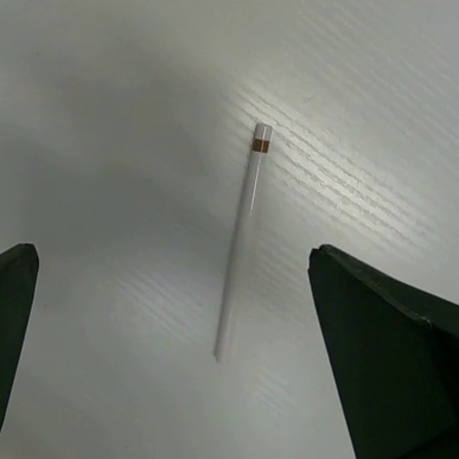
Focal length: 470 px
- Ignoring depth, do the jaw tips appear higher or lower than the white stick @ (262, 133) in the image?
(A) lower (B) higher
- (A) lower
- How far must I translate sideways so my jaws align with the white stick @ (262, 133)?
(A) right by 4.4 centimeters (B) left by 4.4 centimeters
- (A) right by 4.4 centimeters
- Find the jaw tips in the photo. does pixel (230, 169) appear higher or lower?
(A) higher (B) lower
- (A) higher
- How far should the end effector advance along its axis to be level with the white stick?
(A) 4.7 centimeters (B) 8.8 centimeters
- (B) 8.8 centimeters
